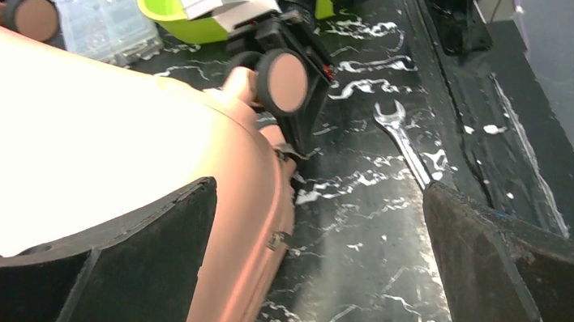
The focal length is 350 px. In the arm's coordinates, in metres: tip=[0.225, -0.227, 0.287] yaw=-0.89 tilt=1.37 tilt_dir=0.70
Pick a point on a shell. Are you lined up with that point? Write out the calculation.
Shell: at (108, 158)
Spot straight below the gripper: (341, 275)
Error right in the image ≈ -0.138 m
Error up in the image ≈ 0.041 m
Image right, in the arm's axes = (cos(yaw), sin(yaw)) = (cos(-0.89), sin(-0.89)) = (0.629, -0.777)
Image up, in the arm's axes = (-sin(yaw), cos(yaw)) = (0.777, 0.629)
Move = error right × image right + error up × image up = -0.138 × (0.629, -0.777) + 0.041 × (0.777, 0.629) = (-0.055, 0.133) m
Target = tip + move = (0.225, -0.227) + (-0.055, 0.133) = (0.170, -0.094) m
Distance to move = √((-0.055)² + 0.133²) = 0.144 m
Lined up (within 0.02 m)? 0.144 ≥ 0.02, so no
